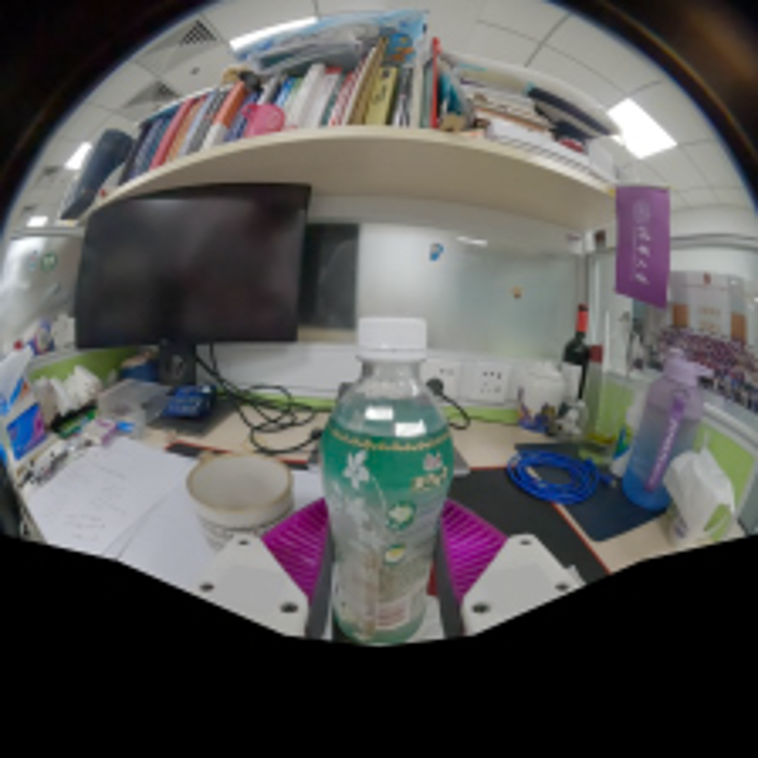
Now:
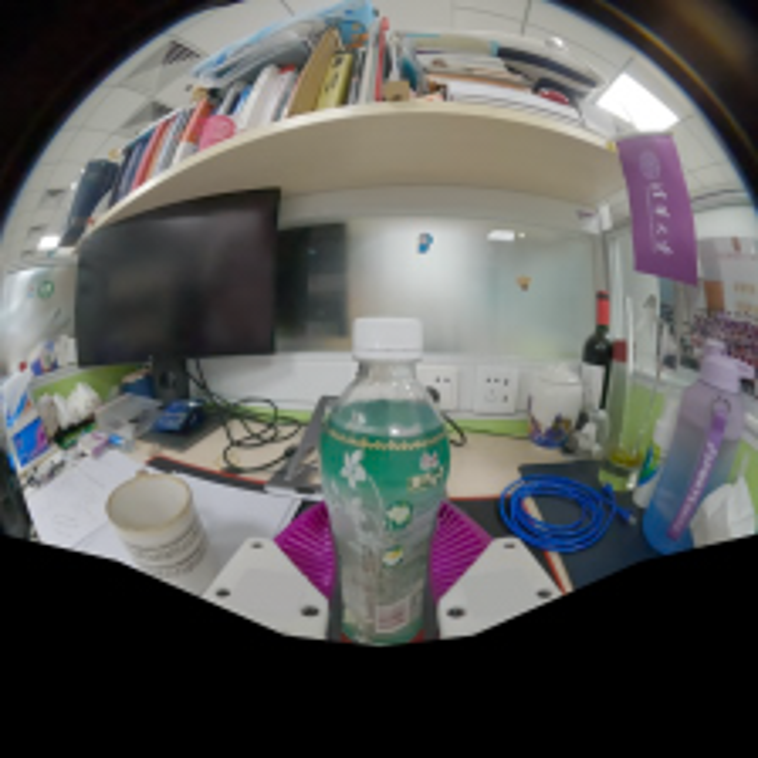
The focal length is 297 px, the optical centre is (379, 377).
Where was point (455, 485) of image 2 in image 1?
[467, 459]
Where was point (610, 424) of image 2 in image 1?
[588, 412]
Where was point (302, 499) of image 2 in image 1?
hidden
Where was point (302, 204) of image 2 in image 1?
[328, 203]
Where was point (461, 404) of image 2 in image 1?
[461, 394]
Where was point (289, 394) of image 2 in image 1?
[303, 381]
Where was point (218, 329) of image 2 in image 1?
[239, 316]
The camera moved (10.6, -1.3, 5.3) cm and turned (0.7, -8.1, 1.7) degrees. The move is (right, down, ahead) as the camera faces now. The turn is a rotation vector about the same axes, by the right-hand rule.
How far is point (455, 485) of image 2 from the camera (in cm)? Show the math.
Match in image 1: (467, 459)
Lens distortion: too large to triangulate
Depth by eye ≈ 37.4 cm
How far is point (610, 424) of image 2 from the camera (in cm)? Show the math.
Match in image 1: (588, 412)
Lens distortion: too large to triangulate
Depth by eye ≈ 35.0 cm
